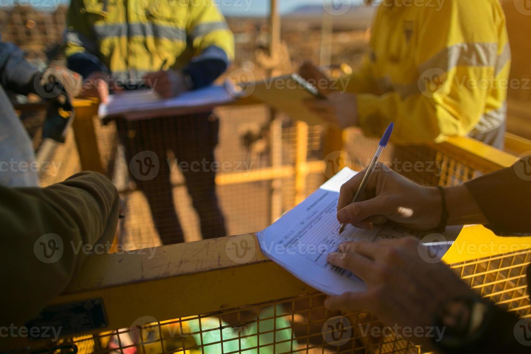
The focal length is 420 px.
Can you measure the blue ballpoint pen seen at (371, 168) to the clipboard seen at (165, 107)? 25.0 inches
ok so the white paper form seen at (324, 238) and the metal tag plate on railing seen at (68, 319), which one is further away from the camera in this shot the white paper form
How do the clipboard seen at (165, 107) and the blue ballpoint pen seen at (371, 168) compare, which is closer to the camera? the blue ballpoint pen
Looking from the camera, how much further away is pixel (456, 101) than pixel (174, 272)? 14.0 inches
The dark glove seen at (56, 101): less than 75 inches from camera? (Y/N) Y
